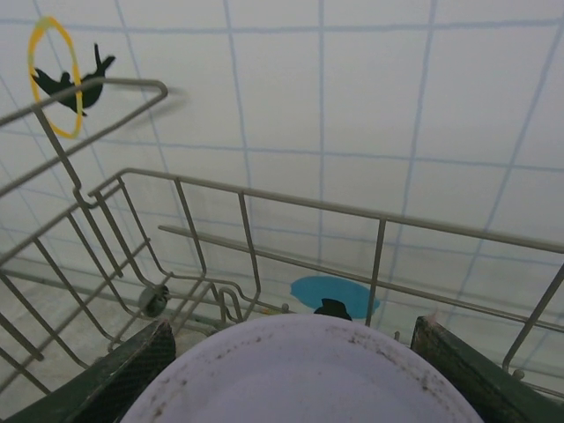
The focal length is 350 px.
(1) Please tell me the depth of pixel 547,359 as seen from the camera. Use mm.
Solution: 306 millimetres.
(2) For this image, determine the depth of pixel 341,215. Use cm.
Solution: 28.6 centimetres.
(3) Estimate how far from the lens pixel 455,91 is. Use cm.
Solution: 20.4 centimetres.
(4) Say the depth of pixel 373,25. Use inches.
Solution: 7.7 inches.
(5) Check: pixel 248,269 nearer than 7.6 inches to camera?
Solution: No.
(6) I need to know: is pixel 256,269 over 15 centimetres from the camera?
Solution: Yes.
